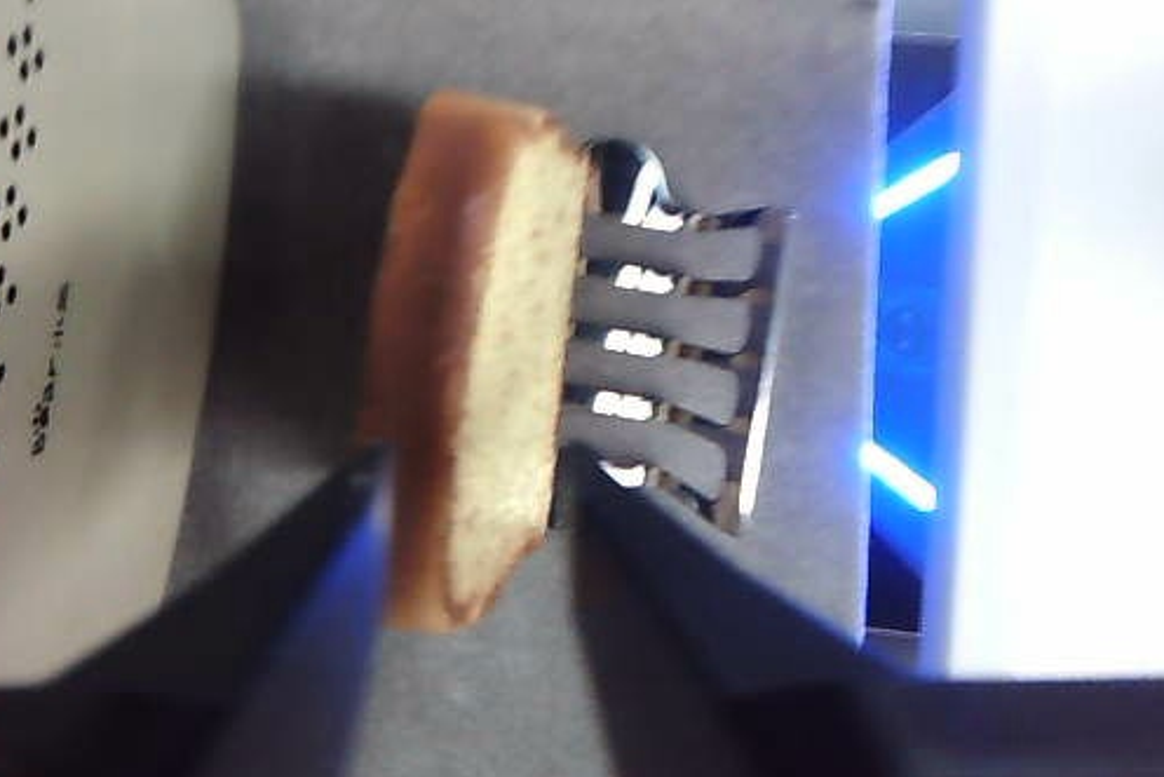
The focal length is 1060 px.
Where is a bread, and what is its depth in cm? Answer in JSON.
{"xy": [486, 212], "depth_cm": 18.3}
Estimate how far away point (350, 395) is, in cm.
32.0
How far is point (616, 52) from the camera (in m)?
0.320
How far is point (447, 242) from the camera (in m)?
0.180
